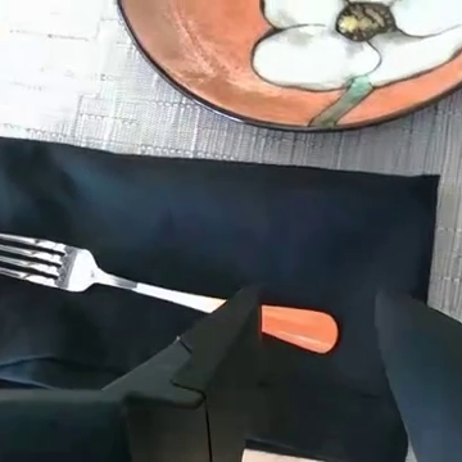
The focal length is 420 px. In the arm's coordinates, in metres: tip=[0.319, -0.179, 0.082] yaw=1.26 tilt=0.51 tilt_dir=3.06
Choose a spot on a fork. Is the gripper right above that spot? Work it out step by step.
Fork: pixel (122, 279)
Going straight down, the gripper lands at: (325, 303)
Error right in the picture ≈ -0.092 m
Error up in the picture ≈ 0.010 m
Picture right, in the arm's axes = (cos(yaw), sin(yaw)) = (cos(1.26), sin(1.26)) = (0.306, 0.952)
Picture up, in the arm's axes = (-sin(yaw), cos(yaw)) = (-0.952, 0.306)
Move = error right × picture right + error up × picture up = -0.092 × (0.306, 0.952) + 0.010 × (-0.952, 0.306) = (-0.038, -0.085) m
New position = tip + move = (0.319, -0.179) + (-0.038, -0.085) = (0.281, -0.264) m
Length of the move = √((-0.038)² + (-0.085)²) = 0.093 m
Lined up (within 0.02 m)? 0.093 ≥ 0.02, so no
